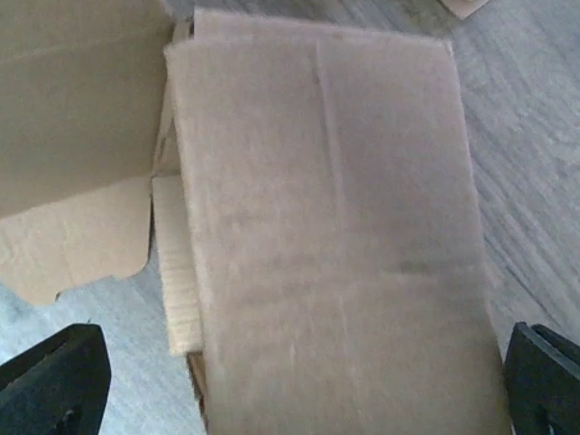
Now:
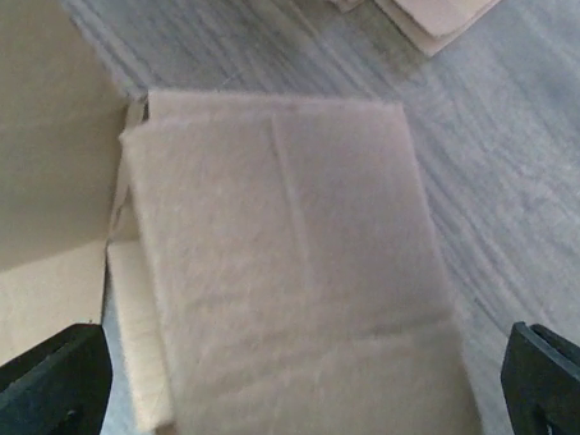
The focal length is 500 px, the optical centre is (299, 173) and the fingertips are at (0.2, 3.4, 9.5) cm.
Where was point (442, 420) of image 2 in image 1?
[462, 359]
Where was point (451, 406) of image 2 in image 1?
[473, 348]
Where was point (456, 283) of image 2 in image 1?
[487, 250]
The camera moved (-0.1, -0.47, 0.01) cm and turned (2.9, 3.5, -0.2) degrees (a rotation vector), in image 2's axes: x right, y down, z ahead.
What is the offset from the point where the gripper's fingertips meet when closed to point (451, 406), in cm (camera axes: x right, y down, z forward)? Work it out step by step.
Same point in image 1: (473, 348)
Lens distortion: small
Without the rotation = (473, 348) rotated by (-2.9, -3.5, 0.2) degrees = (442, 374)
Disparity in y = 374 - 406 = -32 px
Pixels from centre = 374 - 173 = 201 px
Depth = (focal length * move down - pixels from centre * move ahead) / disparity = (500 * (-0.47) - 201 * 0.01) / (-32) = (-235 - 2.01) / (-32) = -237.01 / (-32) = 7.4 cm
Right of the camera = (x - centre x) * depth / focal length = (451 - 299) * 7.4 / 500 = 2.2 cm
Down from the camera = (y - centre y) * depth / focal length = (406 - 173) * 7.4 / 500 = 3.4 cm
From the fingertips = (right, down, depth) - fingertips = (2.2, 3.4, 7.4) - (0.2, 3.4, 9.5) = (2.0, 0.0, -2.1) cm
Between the fingers? maybe
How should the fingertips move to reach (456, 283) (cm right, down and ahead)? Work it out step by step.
Same point in image 1: (487, 250)
Lens distortion: small
Without the rotation = (487, 250) rotated by (-2.9, -3.5, 0.2) degrees = (454, 275)
Disparity in y = 275 - 283 = -8 px, too small to triangulate
Depth by eye ≈ 30.2 cm
Right of the camera = (x - centre x) * depth / focal length = (456 - 299) * 30.2 / 500 = 9.5 cm
Down from the camera = (y - centre y) * depth / focal length = (283 - 173) * 30.2 / 500 = 6.6 cm
From the fingertips = (right, down, depth) - fingertips = (9.5, 6.6, 30.2) - (0.2, 3.4, 9.5) = (9.3, 3.2, 20.7) cm
Between the fingers? no
